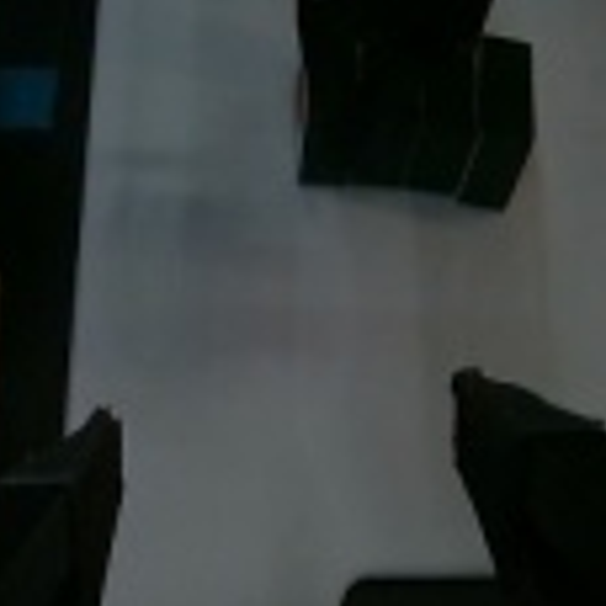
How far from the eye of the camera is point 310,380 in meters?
0.31

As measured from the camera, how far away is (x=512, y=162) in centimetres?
32.1

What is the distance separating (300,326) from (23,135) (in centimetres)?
12.9

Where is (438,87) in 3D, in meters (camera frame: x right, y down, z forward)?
(0.050, -0.060, 0.311)

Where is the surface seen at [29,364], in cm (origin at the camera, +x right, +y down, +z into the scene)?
(-10.1, 1.7, 30.3)

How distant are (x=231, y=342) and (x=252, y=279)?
0.073 feet

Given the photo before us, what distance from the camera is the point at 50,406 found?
299 millimetres

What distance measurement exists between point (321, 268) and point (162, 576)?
0.353 ft

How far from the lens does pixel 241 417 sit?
11.90 inches

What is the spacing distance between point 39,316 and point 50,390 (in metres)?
0.02

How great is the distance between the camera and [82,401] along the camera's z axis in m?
0.30

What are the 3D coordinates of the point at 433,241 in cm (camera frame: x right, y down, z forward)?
(5.2, -1.8, 33.7)

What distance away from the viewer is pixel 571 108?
1.216ft

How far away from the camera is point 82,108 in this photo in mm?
345

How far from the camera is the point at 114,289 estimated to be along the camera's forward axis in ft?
1.03

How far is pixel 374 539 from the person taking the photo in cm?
29.1

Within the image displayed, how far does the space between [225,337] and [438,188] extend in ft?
0.32

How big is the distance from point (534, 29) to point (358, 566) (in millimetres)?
208
